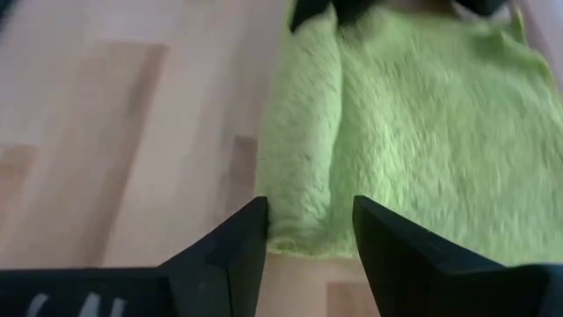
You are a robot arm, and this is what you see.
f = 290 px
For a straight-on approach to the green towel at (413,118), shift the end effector six centimetres to the right and two centimetres up.
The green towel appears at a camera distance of fifteen centimetres.
